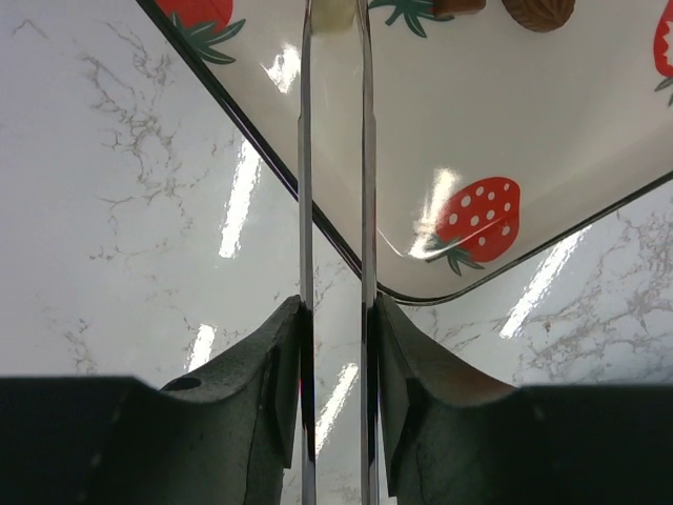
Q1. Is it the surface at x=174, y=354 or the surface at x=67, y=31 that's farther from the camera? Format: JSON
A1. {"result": "surface at x=174, y=354"}

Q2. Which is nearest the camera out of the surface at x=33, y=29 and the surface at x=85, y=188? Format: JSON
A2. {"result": "surface at x=33, y=29"}

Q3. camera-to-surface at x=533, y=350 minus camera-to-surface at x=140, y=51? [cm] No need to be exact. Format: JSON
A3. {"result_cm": 9}

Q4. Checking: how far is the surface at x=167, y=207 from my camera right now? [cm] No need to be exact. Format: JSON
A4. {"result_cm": 23}

